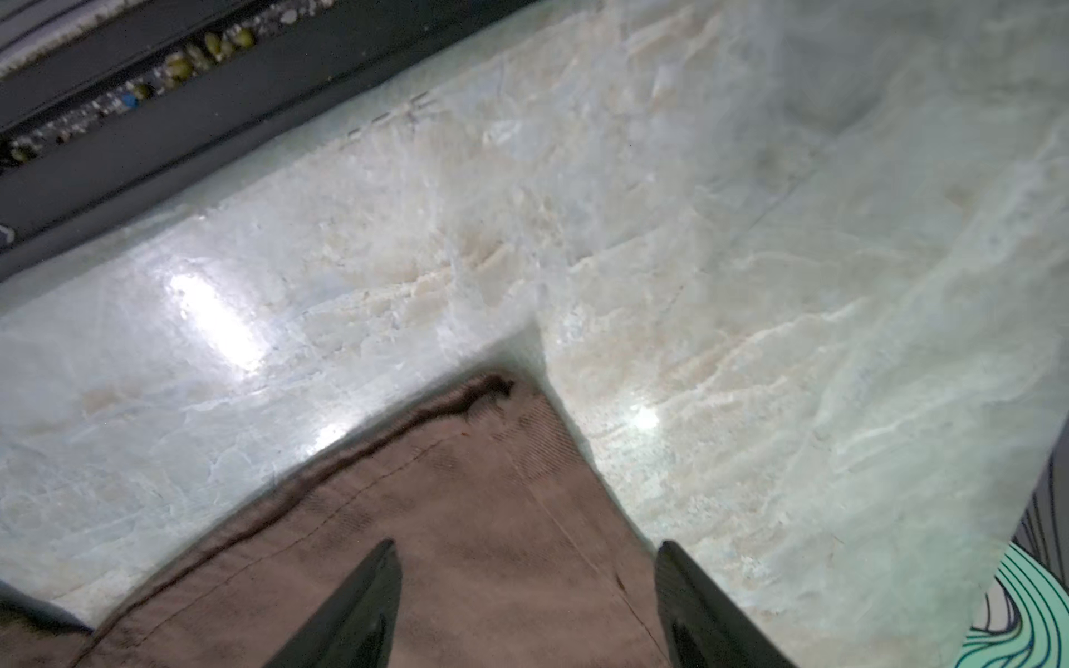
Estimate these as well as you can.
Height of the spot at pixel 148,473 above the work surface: 0.0 centimeters
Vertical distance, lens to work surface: 11.2 centimeters
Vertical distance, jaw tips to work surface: 5.4 centimeters
